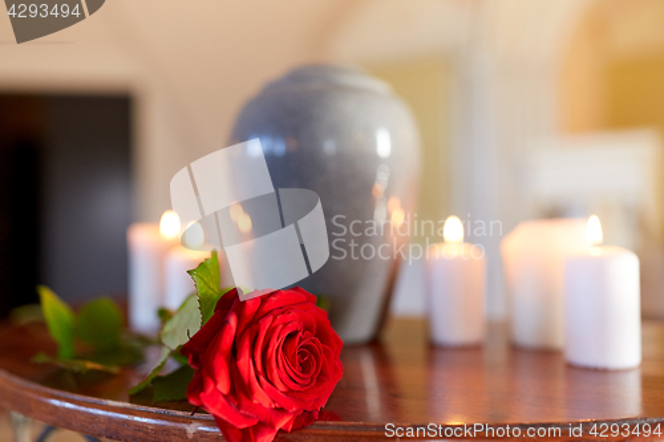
length estimate for the urn lid at 327,78 = 11.5 centimetres
width across the white candle at 602,305 = 5.8 centimetres
length estimate for the green leaf at 75,364 = 6.9 centimetres
the gray urn at 347,179 length estimate = 25.0 centimetres
